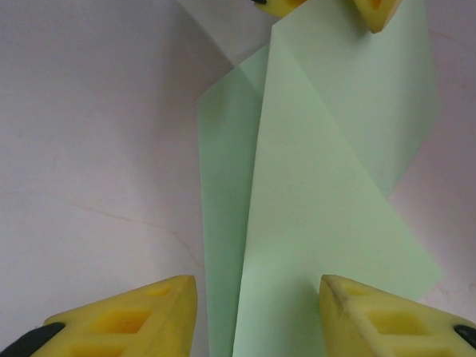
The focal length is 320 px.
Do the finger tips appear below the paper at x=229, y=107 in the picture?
Yes.
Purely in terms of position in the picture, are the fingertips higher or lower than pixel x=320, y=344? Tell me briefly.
The fingertips are higher in the picture.
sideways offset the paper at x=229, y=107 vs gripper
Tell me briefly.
Should be 0.5 in to the left.
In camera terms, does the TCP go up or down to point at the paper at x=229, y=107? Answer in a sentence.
The answer is up.
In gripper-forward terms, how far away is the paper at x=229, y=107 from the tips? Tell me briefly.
Approximately 3.0 in.
